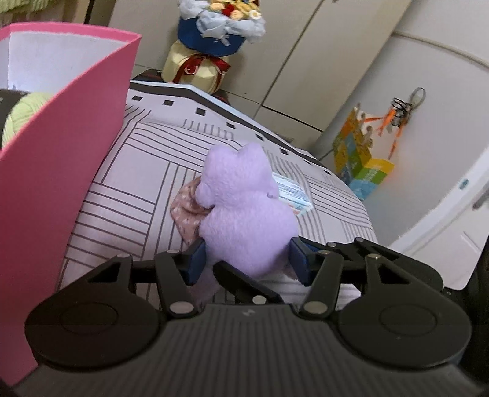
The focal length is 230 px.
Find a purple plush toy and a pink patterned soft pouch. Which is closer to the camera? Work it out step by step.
Purple plush toy: at (244, 211), depth ≈ 15.0 cm
Pink patterned soft pouch: at (186, 214), depth ≈ 18.3 cm
Comparison: 15.0 < 18.3
Closer: purple plush toy
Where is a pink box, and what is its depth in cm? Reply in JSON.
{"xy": [55, 153], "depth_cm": 8.5}
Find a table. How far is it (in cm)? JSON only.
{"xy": [137, 183], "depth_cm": 19.8}
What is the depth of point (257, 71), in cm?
80.7
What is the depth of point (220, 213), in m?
0.151
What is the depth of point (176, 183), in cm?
22.1
